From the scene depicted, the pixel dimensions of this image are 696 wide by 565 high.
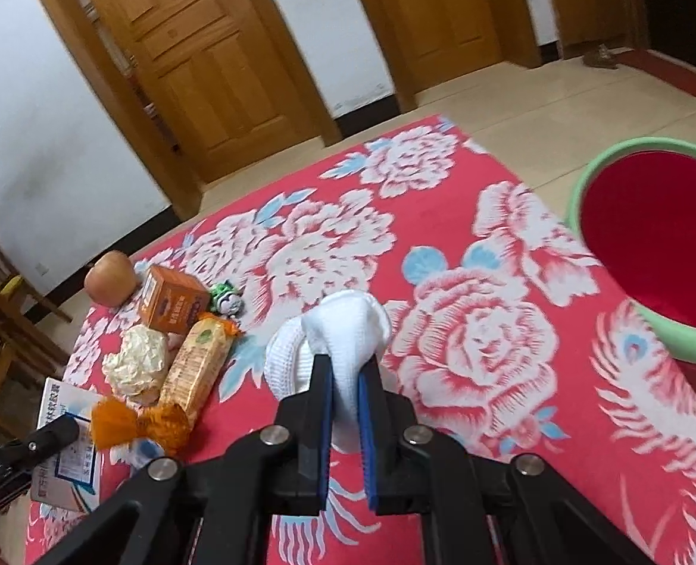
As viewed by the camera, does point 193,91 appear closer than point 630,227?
No

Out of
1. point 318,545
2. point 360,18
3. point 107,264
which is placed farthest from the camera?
point 360,18

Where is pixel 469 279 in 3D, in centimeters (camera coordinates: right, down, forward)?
(8.1, -0.2, 23.5)

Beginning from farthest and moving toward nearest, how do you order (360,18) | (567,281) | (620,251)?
(360,18) → (620,251) → (567,281)

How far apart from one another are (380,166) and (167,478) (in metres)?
0.364

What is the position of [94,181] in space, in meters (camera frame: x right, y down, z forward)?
(-1.373, -0.540, 1.585)

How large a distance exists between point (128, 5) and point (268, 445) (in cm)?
224.5

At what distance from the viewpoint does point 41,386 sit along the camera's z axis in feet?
4.613

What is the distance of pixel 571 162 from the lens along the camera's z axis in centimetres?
107.1

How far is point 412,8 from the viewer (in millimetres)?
1578

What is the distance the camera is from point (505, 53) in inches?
71.86

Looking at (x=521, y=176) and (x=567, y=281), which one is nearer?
(x=567, y=281)

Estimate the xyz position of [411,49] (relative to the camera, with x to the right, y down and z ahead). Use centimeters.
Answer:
(36.4, -131.8, 174.4)

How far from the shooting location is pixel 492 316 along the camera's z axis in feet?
0.688

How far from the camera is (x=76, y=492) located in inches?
6.46

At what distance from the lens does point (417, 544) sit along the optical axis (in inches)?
5.45

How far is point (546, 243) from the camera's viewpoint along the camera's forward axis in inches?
8.94

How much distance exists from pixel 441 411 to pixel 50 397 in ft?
0.813

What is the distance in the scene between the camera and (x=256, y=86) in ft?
5.662

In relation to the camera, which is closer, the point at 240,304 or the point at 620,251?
the point at 240,304

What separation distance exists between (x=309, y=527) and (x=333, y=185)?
323 mm

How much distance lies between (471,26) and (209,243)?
2.175m

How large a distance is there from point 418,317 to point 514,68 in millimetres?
2249
